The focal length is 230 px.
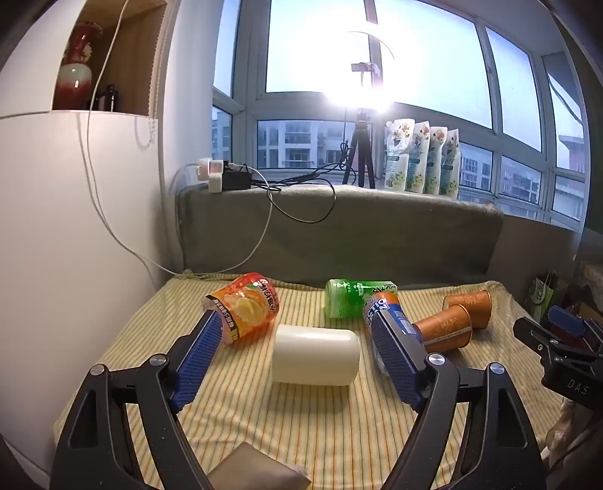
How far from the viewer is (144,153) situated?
404 millimetres

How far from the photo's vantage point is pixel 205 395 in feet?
0.73

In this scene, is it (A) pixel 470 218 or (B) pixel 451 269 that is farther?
(B) pixel 451 269

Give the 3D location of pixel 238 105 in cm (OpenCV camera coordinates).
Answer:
(-29.1, -72.3, 96.3)

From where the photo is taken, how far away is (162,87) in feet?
1.28

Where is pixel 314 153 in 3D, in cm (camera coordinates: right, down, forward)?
(9.4, -53.5, 119.5)

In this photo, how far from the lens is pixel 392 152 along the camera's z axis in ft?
2.02

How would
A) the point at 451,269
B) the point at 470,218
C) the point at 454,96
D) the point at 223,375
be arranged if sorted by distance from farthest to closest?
the point at 454,96 > the point at 451,269 > the point at 470,218 > the point at 223,375

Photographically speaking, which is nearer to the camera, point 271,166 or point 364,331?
point 364,331

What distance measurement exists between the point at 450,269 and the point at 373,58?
47.96 inches

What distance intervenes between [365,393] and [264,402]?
0.398 feet

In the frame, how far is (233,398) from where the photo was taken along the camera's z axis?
8.88 inches

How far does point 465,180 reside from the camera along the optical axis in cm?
115.7

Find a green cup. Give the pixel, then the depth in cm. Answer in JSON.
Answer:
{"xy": [352, 296], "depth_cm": 35.6}

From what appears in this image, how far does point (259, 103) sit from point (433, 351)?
1.29 meters

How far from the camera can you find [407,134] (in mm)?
552

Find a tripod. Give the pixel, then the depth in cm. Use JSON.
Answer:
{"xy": [361, 143], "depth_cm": 52.9}

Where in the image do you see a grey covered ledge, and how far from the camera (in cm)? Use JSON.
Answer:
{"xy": [339, 234], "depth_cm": 48.7}

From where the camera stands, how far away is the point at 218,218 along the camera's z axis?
1.631 ft

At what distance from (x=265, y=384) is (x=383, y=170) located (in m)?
1.22

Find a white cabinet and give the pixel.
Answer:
[56, 227]

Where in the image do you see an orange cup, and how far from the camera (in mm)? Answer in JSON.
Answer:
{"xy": [245, 308], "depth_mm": 307}

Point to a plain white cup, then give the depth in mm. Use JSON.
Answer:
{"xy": [316, 356], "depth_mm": 232}
